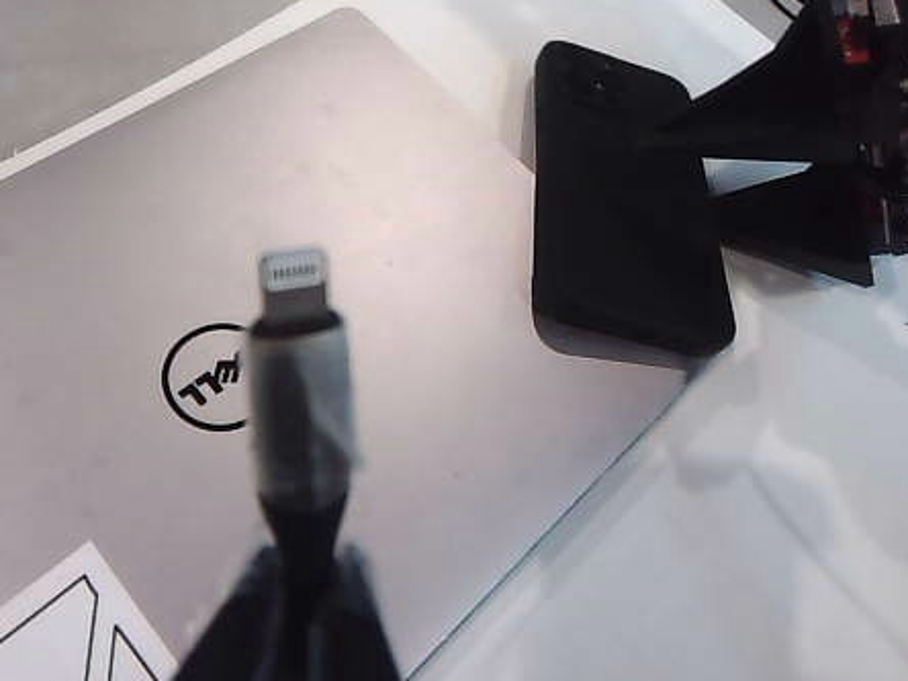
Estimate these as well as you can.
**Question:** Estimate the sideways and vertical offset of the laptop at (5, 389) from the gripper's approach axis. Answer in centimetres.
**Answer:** The in-plane displacement from the gripper axis to the laptop at (5, 389) amounts to 12.1 centimetres to the left and 12.3 centimetres down.

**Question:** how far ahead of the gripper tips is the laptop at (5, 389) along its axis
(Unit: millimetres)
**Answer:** Estimated 176 millimetres.

